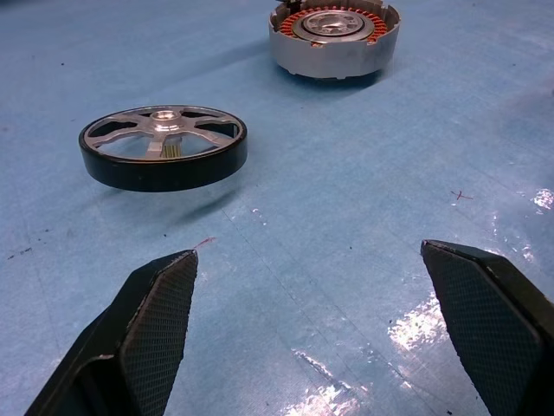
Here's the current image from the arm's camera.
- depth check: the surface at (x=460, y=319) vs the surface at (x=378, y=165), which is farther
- the surface at (x=378, y=165)
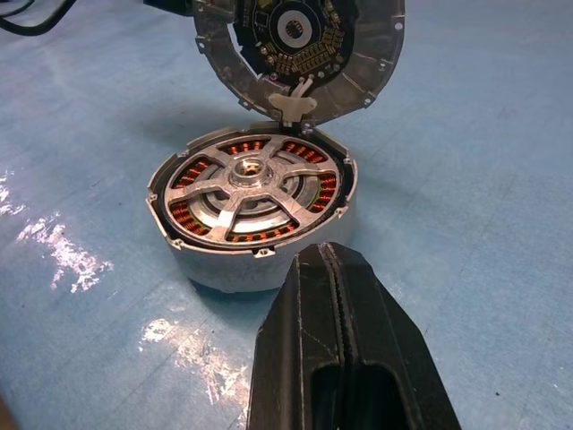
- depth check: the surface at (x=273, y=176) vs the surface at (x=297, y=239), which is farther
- the surface at (x=273, y=176)
